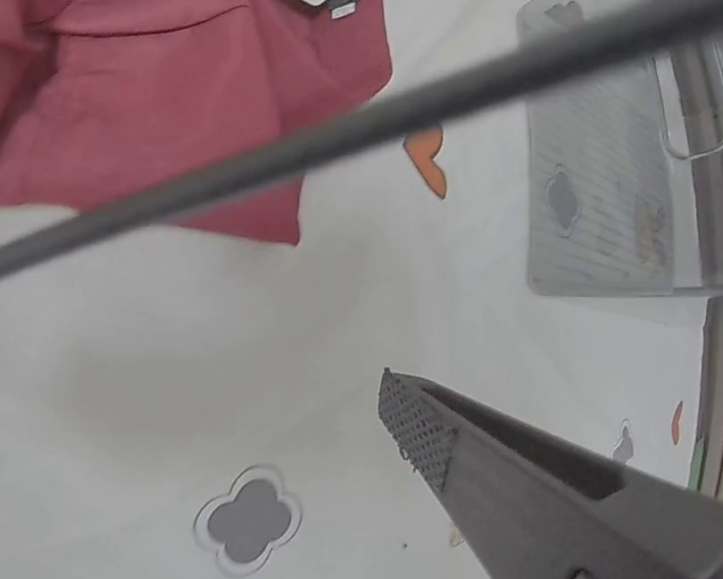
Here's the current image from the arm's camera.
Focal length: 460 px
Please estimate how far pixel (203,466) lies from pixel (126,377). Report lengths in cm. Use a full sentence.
The distance of pixel (203,466) from pixel (126,377) is about 4.9 cm.

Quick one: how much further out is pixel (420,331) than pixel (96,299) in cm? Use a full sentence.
The depth of pixel (420,331) minus the depth of pixel (96,299) comes out to 9.6 cm.

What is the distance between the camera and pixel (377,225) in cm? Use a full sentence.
From the lens, pixel (377,225) is about 22.8 cm away.

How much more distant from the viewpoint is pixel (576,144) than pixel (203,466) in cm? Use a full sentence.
Compared with pixel (203,466), pixel (576,144) is farther from the lens by 17.5 cm.

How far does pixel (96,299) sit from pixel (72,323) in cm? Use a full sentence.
The straight-line distance between pixel (72,323) and pixel (96,299) is 1.3 cm.

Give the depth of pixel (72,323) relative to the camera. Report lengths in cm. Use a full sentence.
The depth of pixel (72,323) is 14.4 cm.

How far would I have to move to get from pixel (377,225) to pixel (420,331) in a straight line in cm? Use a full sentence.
In the real scene, pixel (377,225) and pixel (420,331) are separated by 5.8 cm, point to point.

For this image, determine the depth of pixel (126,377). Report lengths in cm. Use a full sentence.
The distance from the camera to pixel (126,377) comes out to 15.8 cm.

